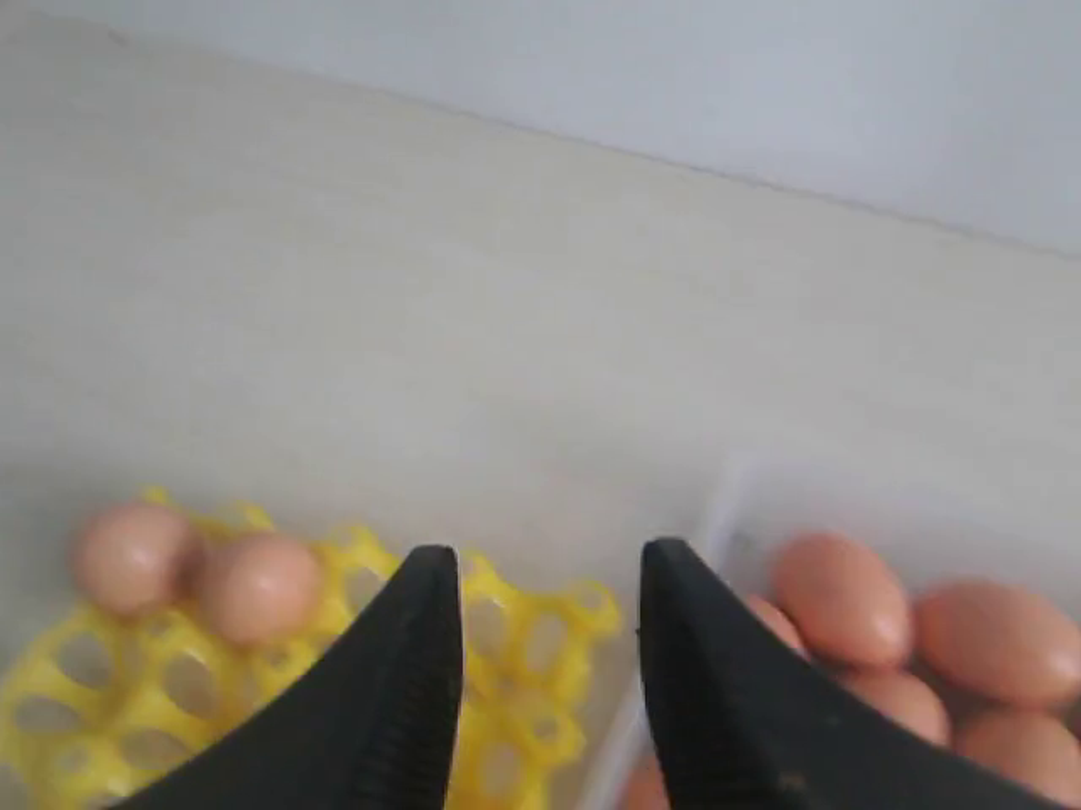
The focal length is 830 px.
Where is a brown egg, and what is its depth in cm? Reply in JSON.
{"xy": [992, 637], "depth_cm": 28.0}
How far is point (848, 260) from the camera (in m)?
0.458
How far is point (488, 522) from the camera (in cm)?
37.3
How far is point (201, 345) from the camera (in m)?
0.458
